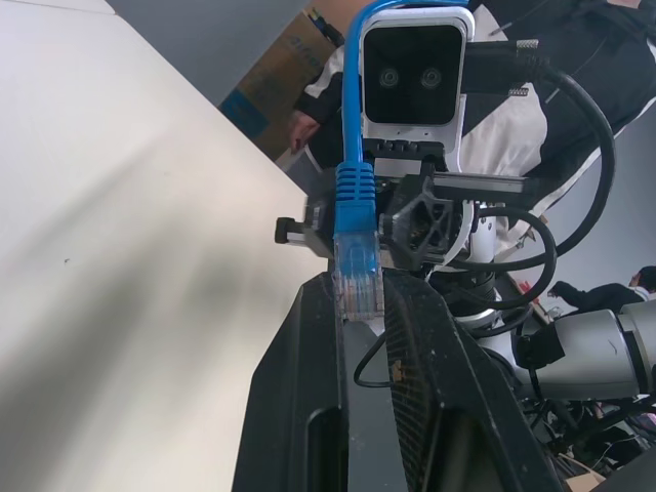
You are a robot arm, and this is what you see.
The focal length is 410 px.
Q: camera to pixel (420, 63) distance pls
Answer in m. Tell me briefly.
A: In this image, the depth of pixel (420, 63) is roughly 0.165 m.
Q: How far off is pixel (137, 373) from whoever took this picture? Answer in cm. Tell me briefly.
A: The depth of pixel (137, 373) is 26.5 cm.
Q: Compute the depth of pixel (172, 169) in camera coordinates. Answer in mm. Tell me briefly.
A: Looking through the camera, pixel (172, 169) is about 452 mm away.
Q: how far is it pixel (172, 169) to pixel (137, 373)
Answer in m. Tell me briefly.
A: The estimated distance from pixel (137, 373) to pixel (172, 169) is 0.256 m.
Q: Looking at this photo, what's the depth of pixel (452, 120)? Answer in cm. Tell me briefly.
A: From the viewpoint of this photo, pixel (452, 120) is 17.9 cm away.
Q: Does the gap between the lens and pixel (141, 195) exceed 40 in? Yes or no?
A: No
